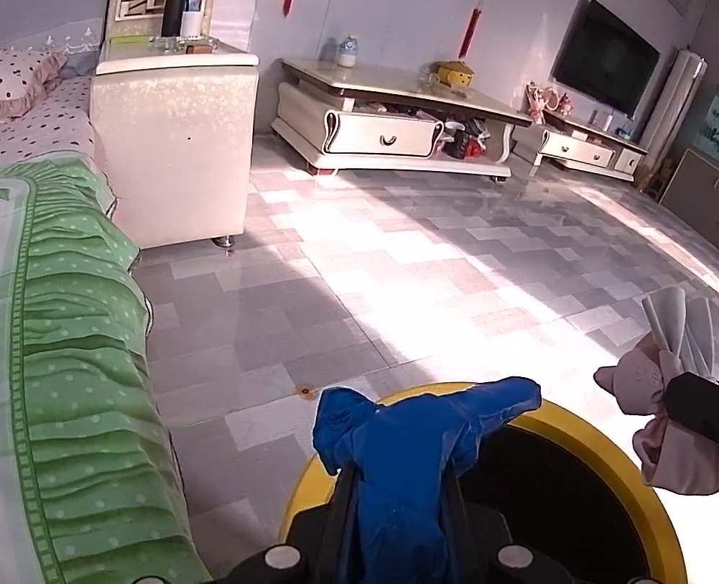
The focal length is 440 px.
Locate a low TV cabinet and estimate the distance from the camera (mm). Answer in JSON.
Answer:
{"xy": [398, 125], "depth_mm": 1969}

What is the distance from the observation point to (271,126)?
7.522 feet

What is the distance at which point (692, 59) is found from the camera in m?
3.214

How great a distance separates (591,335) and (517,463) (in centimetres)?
130.4

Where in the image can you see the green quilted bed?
(1, 398)

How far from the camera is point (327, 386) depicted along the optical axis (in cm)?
99.0

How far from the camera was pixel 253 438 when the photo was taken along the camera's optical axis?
836 millimetres

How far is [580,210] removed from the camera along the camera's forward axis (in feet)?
8.648

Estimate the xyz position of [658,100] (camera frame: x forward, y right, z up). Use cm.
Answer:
(372.9, 317.2, 228.9)

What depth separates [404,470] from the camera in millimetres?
99

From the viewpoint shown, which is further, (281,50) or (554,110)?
(554,110)

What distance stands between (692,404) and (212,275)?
1254 mm

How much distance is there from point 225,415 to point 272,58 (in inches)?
77.59

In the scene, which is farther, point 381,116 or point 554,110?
point 554,110

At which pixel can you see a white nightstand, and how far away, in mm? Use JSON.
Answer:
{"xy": [175, 138], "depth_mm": 1061}

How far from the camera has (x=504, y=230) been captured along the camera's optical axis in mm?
1948

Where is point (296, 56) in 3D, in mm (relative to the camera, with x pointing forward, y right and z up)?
(2170, -366, 1306)

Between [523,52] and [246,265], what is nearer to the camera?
[246,265]

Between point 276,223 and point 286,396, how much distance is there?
0.784m

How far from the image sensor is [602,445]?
280mm

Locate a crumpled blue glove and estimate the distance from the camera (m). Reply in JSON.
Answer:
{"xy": [390, 541], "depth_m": 0.087}

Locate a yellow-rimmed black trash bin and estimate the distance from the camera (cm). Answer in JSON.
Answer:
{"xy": [671, 541], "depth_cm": 21.2}
